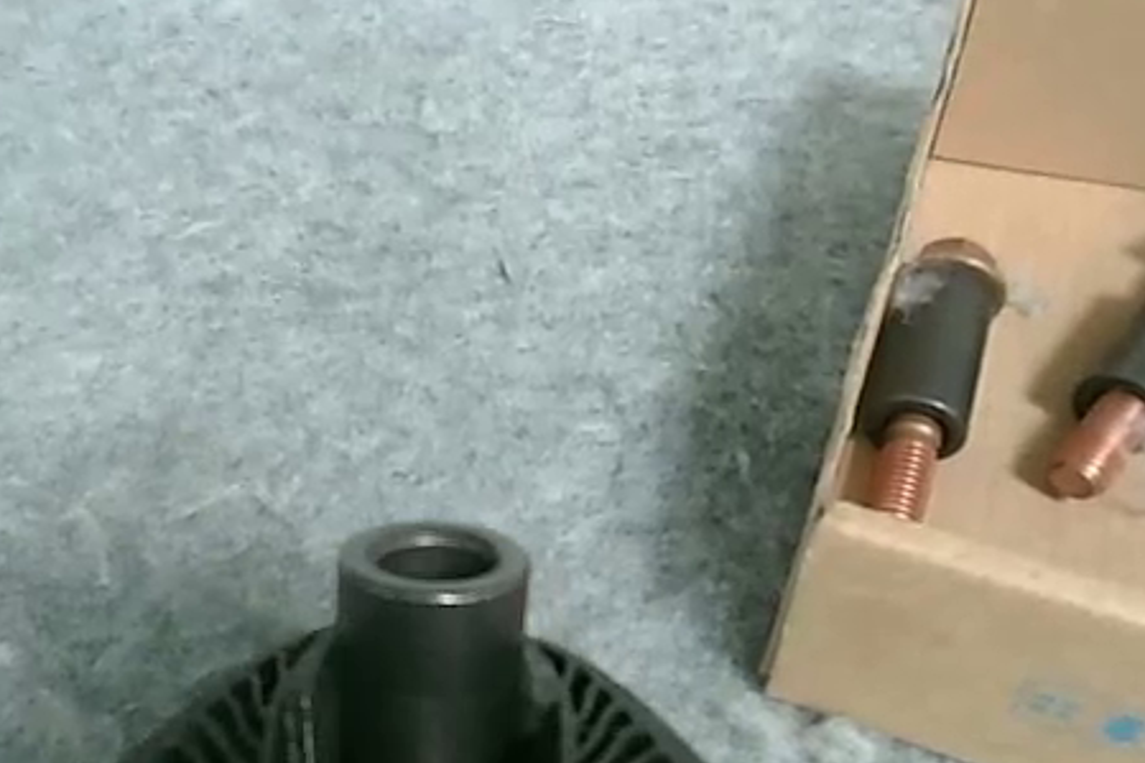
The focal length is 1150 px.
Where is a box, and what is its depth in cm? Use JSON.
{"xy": [1018, 639], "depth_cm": 14.5}
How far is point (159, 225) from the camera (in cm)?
27.1
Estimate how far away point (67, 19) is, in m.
0.329
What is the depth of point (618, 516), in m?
0.212
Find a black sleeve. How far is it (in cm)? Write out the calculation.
Position in the image: (424, 700)
Edge pixels: (309, 696), (523, 733)
Span in the image = √((523 − 309)² + (733 − 696)²) = 217 px
Actual span ≈ 2.2 cm
Distance from the camera = focal length × actual span / span in the image = 1150 × 2.2 / 217 = 11.7 cm
